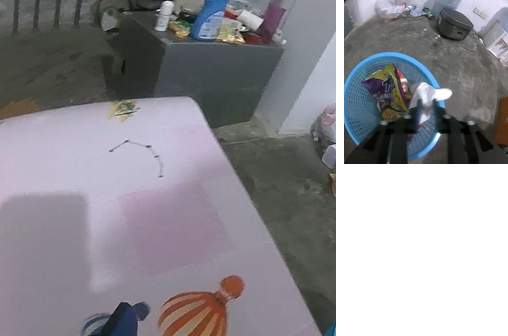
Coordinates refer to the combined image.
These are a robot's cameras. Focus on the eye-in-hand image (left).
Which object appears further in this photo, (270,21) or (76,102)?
(76,102)

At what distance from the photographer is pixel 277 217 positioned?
964mm

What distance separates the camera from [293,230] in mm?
935

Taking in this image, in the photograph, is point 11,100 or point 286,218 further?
point 11,100

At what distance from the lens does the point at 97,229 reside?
0.887 ft

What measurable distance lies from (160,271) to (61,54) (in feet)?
5.333

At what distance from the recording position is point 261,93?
4.041 feet

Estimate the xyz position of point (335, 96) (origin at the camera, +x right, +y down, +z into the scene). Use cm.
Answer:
(78.2, -38.1, 127.6)

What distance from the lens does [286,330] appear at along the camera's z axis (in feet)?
0.733

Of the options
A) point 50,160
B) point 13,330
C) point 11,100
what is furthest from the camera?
point 11,100

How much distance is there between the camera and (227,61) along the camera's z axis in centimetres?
99.6

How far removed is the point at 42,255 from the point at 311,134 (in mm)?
1456

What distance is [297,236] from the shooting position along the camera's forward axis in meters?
0.919

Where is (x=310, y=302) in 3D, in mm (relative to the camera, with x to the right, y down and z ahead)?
(413, 391, 745)

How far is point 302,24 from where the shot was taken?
1.095 metres

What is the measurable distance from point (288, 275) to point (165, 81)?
778 millimetres

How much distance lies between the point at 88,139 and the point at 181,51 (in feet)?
2.060

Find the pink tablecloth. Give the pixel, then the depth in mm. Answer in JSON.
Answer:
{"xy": [48, 244], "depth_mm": 250}
